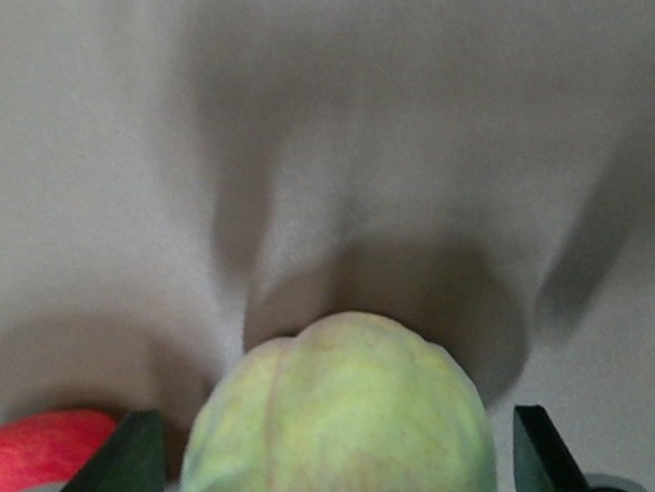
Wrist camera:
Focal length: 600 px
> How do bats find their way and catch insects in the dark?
Many bats use echolocation, making high-pitched calls and listening for the echoes.
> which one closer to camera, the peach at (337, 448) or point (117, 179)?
peach at (337, 448)
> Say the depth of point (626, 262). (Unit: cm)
14.5
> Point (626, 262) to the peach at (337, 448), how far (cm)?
8.4
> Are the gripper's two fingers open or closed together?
Open, spread apart
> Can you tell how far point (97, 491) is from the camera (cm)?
12.3
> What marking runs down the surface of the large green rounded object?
A faint brownish line or crease runs down its left side.
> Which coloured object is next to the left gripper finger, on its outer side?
The red object
